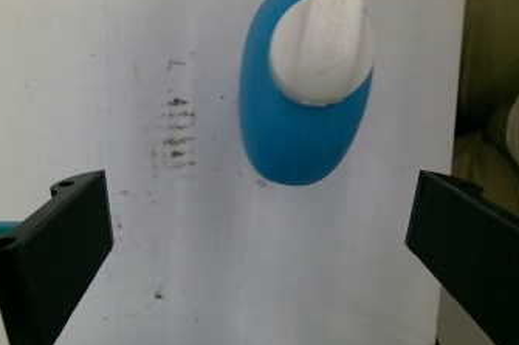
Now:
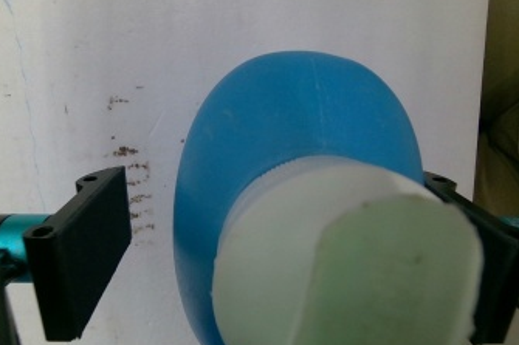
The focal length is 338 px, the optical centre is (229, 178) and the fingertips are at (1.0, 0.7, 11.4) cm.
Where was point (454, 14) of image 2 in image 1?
[437, 12]
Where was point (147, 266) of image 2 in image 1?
[186, 197]
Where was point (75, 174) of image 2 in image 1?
[137, 118]
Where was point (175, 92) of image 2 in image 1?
[220, 58]
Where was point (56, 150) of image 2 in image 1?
[125, 99]
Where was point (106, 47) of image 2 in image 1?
[171, 22]
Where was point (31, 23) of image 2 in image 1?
[119, 2]
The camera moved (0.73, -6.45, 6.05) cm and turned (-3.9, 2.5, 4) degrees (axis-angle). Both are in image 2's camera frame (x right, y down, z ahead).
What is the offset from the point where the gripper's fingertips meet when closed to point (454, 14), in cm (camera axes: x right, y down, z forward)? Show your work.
Same point in image 1: (437, 12)
Lens distortion: small
With the camera's turn undone = (437, 12) rotated by (3.9, -2.5, -4) degrees = (412, -27)
Shift in x = 412 - 454 = -42 px
Pixels from centre = 412 - 229 = 183 px
Depth = (focal length × move right - pixels from centre × move ahead) / shift = (338 × 0.73 - 183 × 6.05) / (-42) = (246.74 - 1107.15) / (-42) = -860.41 / (-42) = 20.5 cm
Right of the camera ≈ 13.8 cm
Down from the camera ≈ -10.1 cm
Offset = (right, down, depth) - fingertips = (13.8, -10.1, 20.5) - (1.0, 0.7, 11.4) = (12.8, -10.8, 9.1) cm
Between the fingers? no
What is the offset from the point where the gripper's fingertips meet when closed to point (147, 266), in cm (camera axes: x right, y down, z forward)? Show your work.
Same point in image 1: (186, 197)
Lens distortion: small
With the camera's turn undone = (186, 197) rotated by (3.9, -2.5, -4) degrees = (172, 178)
Shift in y = 178 - 266 = -88 px
Pixels from centre = 178 - 178 = 0 px
Depth = (focal length × move down - pixels from centre × move ahead) / shift = (338 × (-6.45) - 0 × 6.05) / (-88) = (-2180.1 - 0) / (-88) = -2180.1 / (-88) = 24.8 cm
Right of the camera = (x - centre x) × depth / focal length = (147 - 229) × 24.8 / 338 = -6.0 cm
Down from the camera = (y - centre y) × depth / focal length = (266 - 178) × 24.8 / 338 = 6.5 cm
Offset = (right, down, depth) - fingertips = (-6.0, 6.5, 24.8) - (1.0, 0.7, 11.4) = (-7.0, 5.8, 13.4) cm
Between the fingers? no
